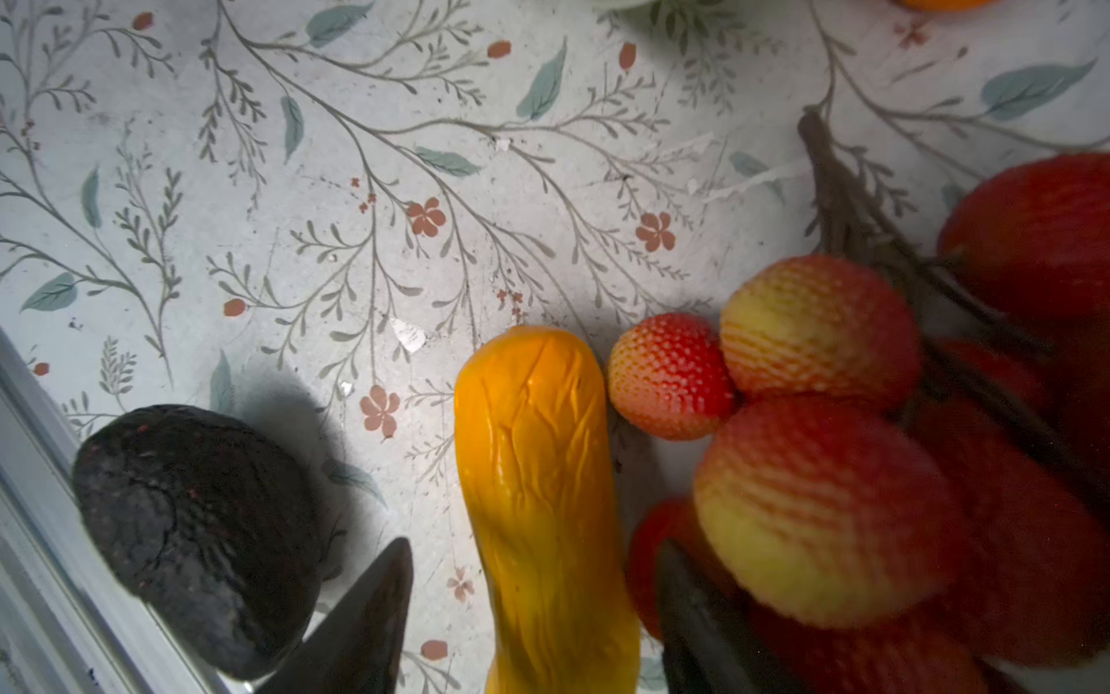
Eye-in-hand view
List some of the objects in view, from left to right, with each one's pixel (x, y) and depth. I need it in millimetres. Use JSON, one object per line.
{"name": "black avocado", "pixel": [202, 517], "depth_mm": 116}
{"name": "yellow squash", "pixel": [534, 461], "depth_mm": 103}
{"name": "orange fruit", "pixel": [668, 376], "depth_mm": 104}
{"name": "orange fruit", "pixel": [822, 509], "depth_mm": 61}
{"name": "orange fruit", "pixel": [831, 326], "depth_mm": 75}

